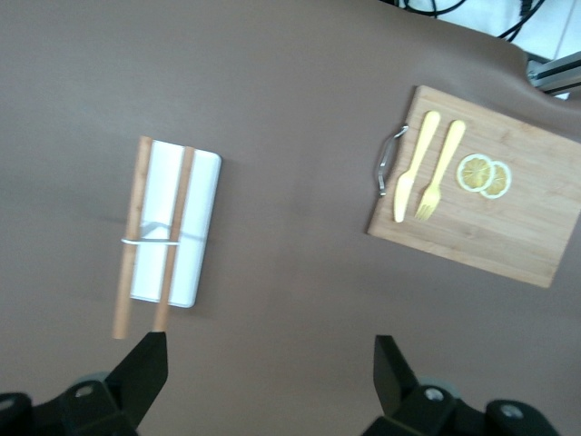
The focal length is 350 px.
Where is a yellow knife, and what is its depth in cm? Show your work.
Pixel: (430, 123)
Edges: (394, 218), (433, 111)
Apparent span = √((433 − 394)² + (218 − 111)²) = 114 px
Actual span ≈ 17.0 cm
Distance = focal length × actual span / apparent span = 350 × 17.0 / 114 = 52.2 cm
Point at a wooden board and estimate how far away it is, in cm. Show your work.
Pixel: (513, 235)
Edges: (459, 262), (509, 117)
Apparent span = √((509 − 459)² + (262 − 117)²) = 153 px
Actual span ≈ 24.2 cm
Distance = focal length × actual span / apparent span = 350 × 24.2 / 153 = 55.4 cm
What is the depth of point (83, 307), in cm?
53.6
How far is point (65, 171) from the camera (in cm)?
50.5
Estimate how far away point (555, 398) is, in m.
0.639
